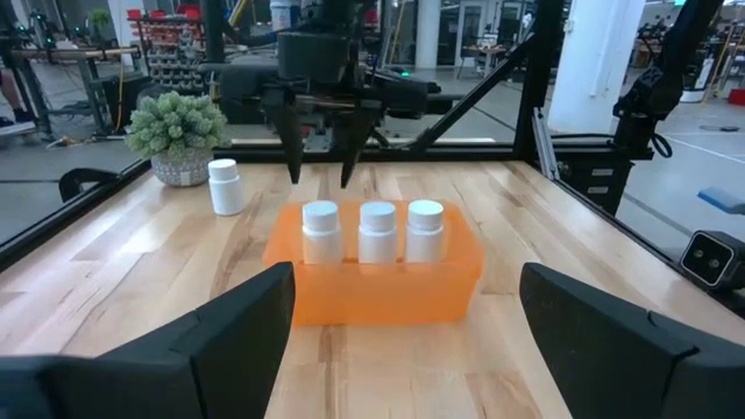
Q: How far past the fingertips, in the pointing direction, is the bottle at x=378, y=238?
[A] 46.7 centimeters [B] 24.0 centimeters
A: B
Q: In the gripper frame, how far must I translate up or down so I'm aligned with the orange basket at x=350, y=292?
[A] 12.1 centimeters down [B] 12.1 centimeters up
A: A
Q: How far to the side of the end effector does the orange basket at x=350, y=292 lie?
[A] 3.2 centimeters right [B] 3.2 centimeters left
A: B
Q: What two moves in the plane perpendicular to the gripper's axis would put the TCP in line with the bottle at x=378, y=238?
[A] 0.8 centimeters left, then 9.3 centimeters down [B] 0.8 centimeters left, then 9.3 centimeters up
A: A
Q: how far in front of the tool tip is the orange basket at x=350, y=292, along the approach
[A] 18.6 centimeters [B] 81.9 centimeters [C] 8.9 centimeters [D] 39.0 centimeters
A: A
